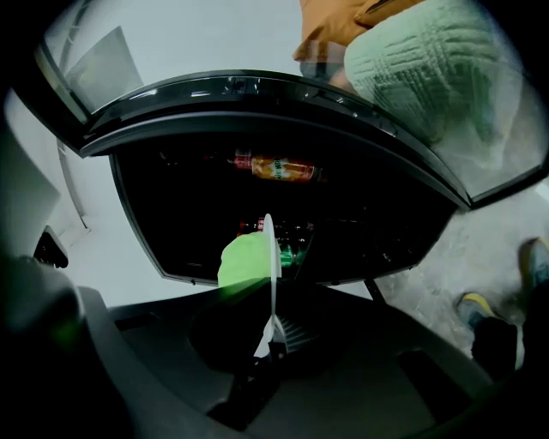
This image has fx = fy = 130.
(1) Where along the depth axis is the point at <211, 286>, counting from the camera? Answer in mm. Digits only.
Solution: 301
